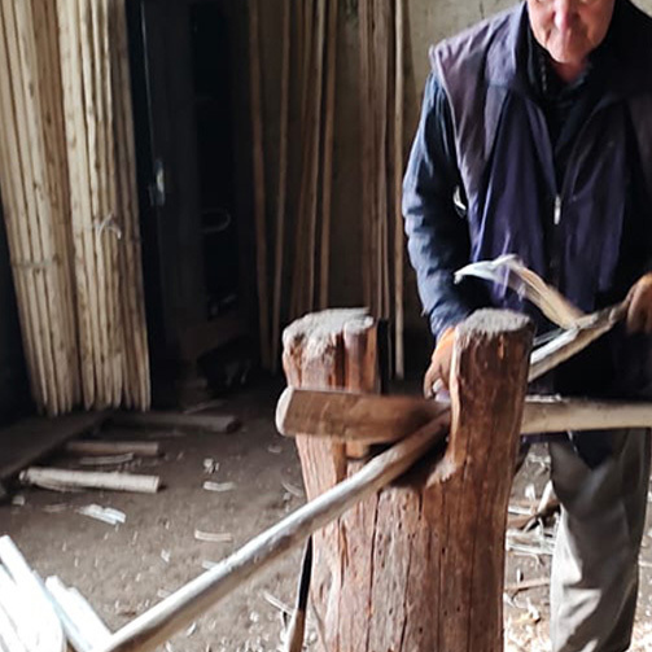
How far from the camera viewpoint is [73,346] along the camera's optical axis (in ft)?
18.0

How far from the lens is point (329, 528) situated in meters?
1.98

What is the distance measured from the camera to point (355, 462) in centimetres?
189

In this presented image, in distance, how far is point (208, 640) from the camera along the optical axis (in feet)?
11.5

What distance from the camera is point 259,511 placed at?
4.54 metres

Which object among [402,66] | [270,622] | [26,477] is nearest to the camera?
[270,622]

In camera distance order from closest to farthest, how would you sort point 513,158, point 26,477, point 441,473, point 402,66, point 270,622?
point 441,473 → point 513,158 → point 270,622 → point 26,477 → point 402,66

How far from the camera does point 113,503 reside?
4624 millimetres

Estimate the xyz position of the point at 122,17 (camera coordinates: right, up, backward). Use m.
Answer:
(-0.79, 1.19, -5.30)

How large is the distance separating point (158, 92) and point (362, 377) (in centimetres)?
379

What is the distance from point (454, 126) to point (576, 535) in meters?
0.93

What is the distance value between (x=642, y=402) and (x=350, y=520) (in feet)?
2.45

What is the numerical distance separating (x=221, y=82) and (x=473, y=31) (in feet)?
11.4

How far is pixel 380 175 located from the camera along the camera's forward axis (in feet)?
19.5

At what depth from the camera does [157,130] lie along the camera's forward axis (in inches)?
216

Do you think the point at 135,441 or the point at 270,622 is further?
the point at 135,441

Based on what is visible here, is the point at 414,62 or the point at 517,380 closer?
the point at 517,380

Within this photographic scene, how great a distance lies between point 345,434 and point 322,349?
17 centimetres

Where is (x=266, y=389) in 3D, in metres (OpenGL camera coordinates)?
(-0.27, -0.30, -5.97)

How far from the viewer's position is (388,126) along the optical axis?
19.5ft

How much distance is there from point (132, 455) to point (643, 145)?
3.00m

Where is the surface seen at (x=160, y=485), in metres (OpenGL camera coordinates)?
(-0.61, -0.59, -4.76)

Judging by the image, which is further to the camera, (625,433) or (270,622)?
(270,622)
